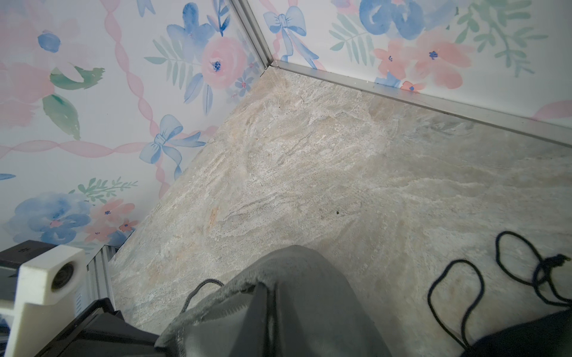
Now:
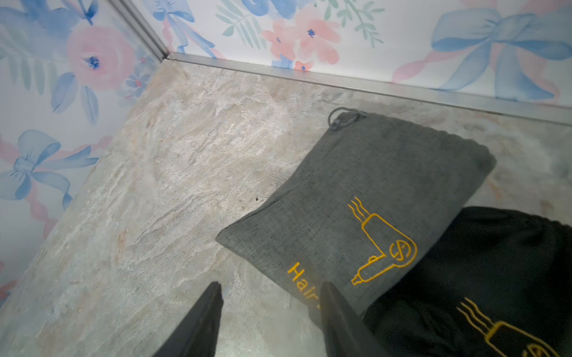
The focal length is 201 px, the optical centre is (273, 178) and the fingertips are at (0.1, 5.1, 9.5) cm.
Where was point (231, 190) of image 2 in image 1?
[312, 197]
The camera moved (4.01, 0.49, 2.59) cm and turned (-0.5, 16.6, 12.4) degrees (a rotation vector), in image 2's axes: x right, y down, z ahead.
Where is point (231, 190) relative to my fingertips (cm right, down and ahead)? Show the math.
Match in image 1: (312, 197)
Lens distortion: small
Without the rotation = (312, 197) rotated by (0.5, -16.6, -12.4) degrees = (257, 193)
Disparity in x = 257 - 231 = 26 px
Pixels from centre = 257 - 273 = -16 px
Depth = (focal length * move right - pixels from centre * move ahead) / disparity = (201 * 4.01 - (-16) * 2.59) / 26 = (806.01 - (-41.44)) / 26 = 847.45 / 26 = 32.6 cm
Right of the camera = (x - centre x) * depth / focal length = (231 - 273) * 32.6 / 201 = -6.8 cm
Down from the camera = (y - centre y) * depth / focal length = (190 - 178) * 32.6 / 201 = 1.9 cm
From the fingertips = (right, down, depth) - fingertips = (-6.8, 1.9, 32.6) - (0.1, 5.1, 9.5) = (-6.9, -3.2, 23.1) cm
Between the fingers? no
